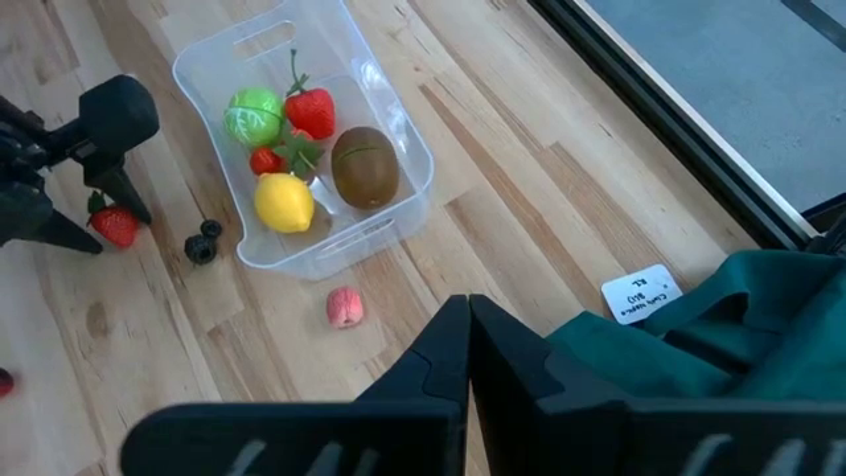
Between the green ball and the image centre, which has the smaller pixel x-coordinate, the object or the centre?
1. the object
2. the centre
-> 1
Which image half, right or left, should the arm drop a lid in so it is on the other side from the green ball?
1. right
2. left
-> 1
Which way should the camera pan to bring the lemon to the middle of the frame: left or right?
1. left
2. right
-> 1
If someone accidentally deleted half the image and the lemon vanished, which half went, right or left?
1. right
2. left
-> 2
